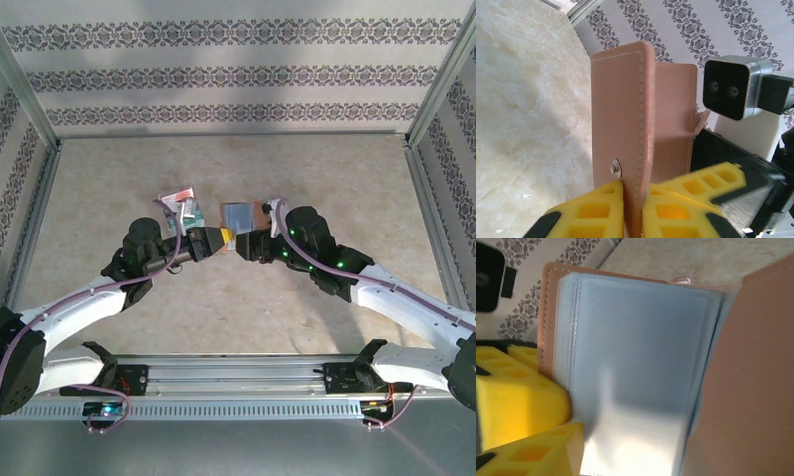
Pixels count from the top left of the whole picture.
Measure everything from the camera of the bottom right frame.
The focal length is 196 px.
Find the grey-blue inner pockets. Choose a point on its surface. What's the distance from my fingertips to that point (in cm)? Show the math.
Where the fingertips would meet: pixel (636, 432), depth: about 9.3 cm
Grey-blue inner pockets: pixel (635, 361), depth: about 8.1 cm
Forward = object depth - fingertip depth = 8.1 - 9.3 = -1.2 cm
Right of the fingertips: about -0.1 cm
Down from the fingertips: about -3.4 cm
Distance = sqrt(forward^2 + right^2 + down^2) = sqrt((-1.2)^2 + (-0.1)^2 + (-3.4)^2) = 3.6 cm
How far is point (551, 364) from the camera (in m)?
0.091
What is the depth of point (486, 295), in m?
0.128
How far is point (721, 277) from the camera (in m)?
0.394
